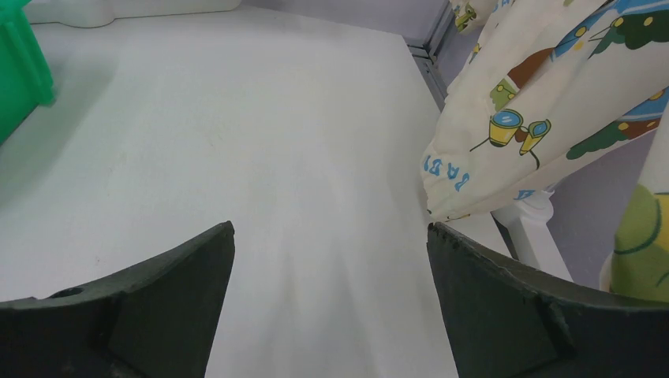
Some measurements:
L/R offset from the gripper to the green bin located at (26, 82) - left by 9.0in
the green bin located at (26, 82) approach depth from the fingertips - 5.6in
